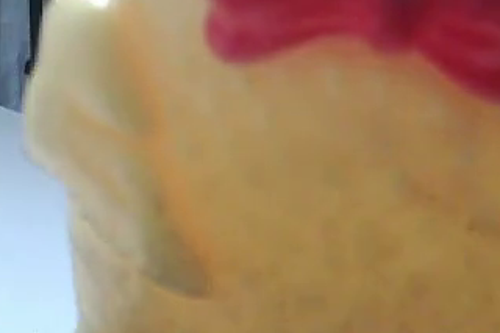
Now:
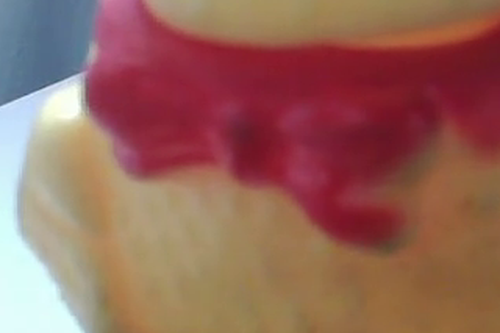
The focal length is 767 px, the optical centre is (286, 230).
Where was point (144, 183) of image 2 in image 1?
moved
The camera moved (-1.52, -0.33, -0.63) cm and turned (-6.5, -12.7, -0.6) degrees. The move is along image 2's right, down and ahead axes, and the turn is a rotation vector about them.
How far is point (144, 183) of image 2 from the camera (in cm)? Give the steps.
Match in image 1: it moved, so can't triangulate
Estimated depth ~ 7.8 cm
